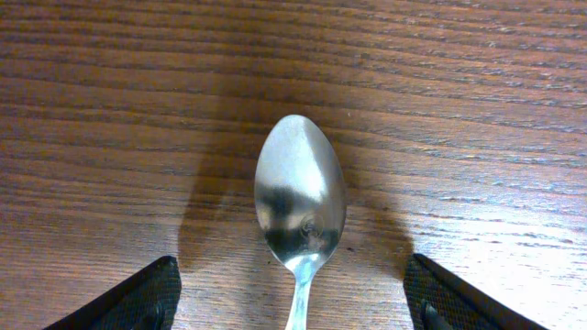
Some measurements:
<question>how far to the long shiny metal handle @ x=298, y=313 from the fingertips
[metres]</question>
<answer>0.014</answer>
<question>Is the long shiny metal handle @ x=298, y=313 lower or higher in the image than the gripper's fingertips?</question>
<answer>lower</answer>
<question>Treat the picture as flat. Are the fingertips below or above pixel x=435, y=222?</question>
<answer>below</answer>
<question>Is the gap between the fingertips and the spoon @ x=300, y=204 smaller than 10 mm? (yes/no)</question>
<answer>no</answer>
